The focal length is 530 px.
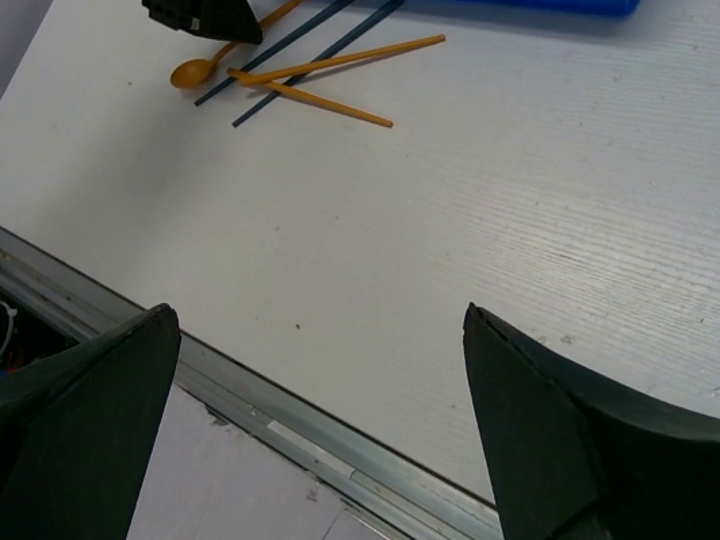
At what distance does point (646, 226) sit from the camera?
322 millimetres

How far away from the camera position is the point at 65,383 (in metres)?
0.088

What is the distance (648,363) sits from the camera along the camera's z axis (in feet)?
0.993

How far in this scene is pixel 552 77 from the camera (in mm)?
373

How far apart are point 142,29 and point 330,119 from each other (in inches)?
12.38

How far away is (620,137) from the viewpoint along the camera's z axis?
13.51 inches

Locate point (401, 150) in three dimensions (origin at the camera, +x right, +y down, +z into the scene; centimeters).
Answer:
(3.2, -9.2, 40.9)

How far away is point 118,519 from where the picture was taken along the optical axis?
4.29 inches

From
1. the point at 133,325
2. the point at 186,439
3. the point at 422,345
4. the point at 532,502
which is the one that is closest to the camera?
the point at 532,502

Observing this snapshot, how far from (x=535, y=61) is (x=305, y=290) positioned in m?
0.240

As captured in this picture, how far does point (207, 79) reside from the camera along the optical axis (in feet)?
1.722

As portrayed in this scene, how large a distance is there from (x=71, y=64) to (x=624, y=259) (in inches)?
26.22

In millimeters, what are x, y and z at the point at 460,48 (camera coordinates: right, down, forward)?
(79, -174, 411)

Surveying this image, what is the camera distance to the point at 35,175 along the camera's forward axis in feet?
2.020

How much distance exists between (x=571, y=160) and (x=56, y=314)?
1.645ft

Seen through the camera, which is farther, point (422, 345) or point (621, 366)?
point (422, 345)

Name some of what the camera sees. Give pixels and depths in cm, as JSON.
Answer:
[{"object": "table", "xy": [519, 196], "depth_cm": 36.1}]

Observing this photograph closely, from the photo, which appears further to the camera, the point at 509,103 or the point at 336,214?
the point at 336,214
